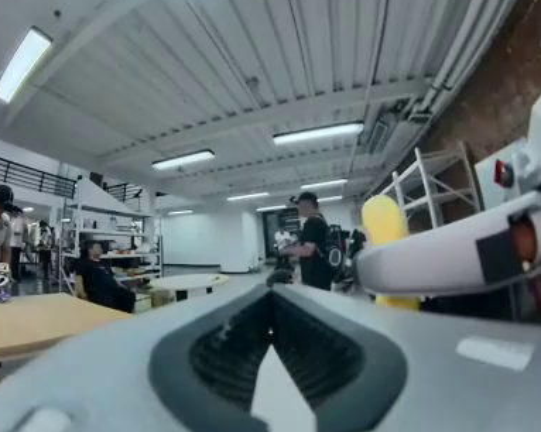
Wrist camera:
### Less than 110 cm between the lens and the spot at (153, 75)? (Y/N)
N

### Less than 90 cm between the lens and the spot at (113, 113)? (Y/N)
N

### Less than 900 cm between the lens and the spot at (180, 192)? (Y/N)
Y

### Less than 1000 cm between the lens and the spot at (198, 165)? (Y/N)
Y

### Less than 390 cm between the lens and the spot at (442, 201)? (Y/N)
Y

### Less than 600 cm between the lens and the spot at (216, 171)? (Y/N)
Y

